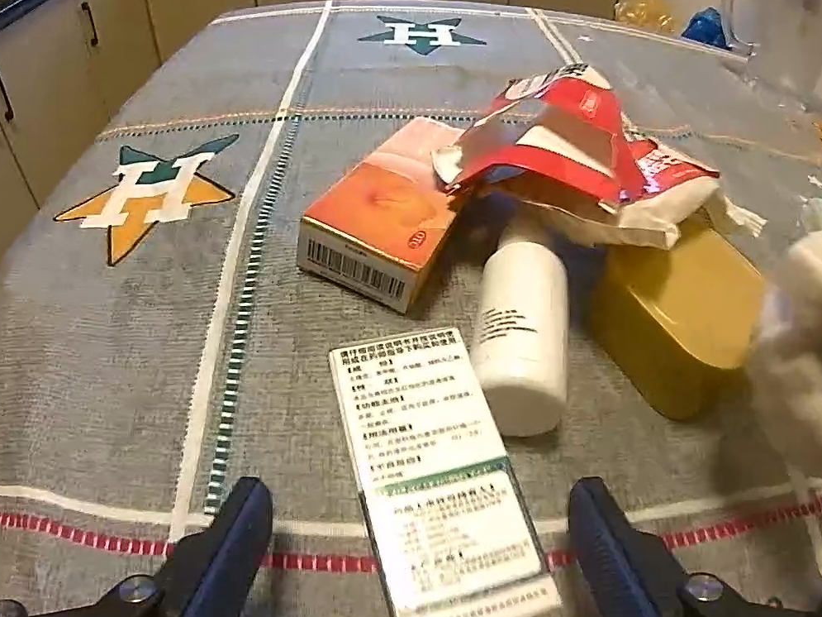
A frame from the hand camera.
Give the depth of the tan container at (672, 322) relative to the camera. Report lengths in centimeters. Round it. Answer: about 15 centimeters
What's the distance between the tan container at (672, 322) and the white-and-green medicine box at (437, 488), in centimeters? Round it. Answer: about 9 centimeters
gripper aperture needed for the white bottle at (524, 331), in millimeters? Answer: about 29 millimeters
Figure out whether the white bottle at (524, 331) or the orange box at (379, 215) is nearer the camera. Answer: the white bottle
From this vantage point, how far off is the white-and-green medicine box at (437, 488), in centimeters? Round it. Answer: about 11 centimeters
